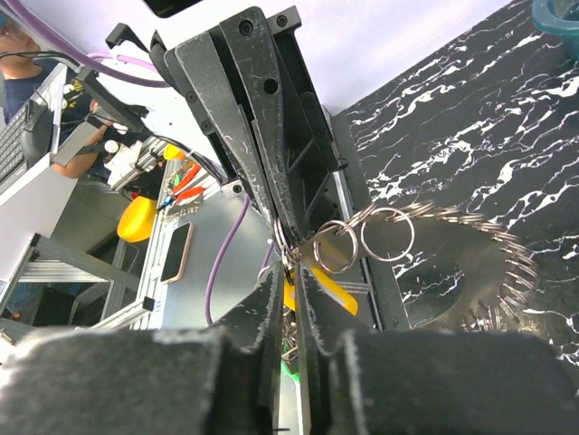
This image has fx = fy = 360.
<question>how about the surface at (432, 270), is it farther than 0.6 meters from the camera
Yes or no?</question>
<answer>No.</answer>
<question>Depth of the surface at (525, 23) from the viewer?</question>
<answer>0.544 meters.</answer>
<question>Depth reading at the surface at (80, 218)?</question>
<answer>2.863 meters.</answer>
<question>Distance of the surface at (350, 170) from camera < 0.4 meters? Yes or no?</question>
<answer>No.</answer>
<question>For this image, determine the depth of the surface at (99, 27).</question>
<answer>0.629 meters.</answer>
